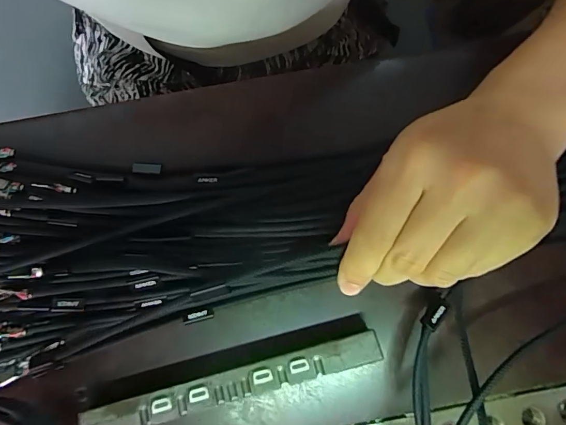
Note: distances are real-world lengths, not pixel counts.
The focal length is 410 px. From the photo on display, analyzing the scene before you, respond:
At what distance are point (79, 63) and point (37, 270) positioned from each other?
12.50 inches

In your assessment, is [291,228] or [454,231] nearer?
[454,231]

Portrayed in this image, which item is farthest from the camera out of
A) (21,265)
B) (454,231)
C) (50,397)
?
(50,397)

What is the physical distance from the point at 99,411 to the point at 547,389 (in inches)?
10.66

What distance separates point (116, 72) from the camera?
0.387 metres

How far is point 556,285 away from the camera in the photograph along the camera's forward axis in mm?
278

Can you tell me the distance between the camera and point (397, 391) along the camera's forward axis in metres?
0.270

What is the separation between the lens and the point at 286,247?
0.240 meters

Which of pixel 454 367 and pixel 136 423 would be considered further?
pixel 454 367

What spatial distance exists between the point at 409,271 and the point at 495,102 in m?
0.091

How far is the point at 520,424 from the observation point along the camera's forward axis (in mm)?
274

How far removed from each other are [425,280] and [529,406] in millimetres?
147

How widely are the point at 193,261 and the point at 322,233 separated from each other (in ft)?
0.250

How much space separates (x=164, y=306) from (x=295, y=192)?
0.105m

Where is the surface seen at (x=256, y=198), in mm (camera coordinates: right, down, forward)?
(-17, -9, 253)

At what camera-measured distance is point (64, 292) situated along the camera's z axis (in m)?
0.227

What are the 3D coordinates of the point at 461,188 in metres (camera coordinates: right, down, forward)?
(0.072, -0.010, 0.173)

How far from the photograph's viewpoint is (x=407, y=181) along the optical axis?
18.0 cm

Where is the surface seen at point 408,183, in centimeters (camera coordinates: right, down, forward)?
(5.3, -1.3, 18.0)

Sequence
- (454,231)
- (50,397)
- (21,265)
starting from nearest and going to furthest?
1. (454,231)
2. (21,265)
3. (50,397)

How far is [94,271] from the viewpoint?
0.730 ft

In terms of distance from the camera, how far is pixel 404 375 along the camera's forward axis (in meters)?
0.271
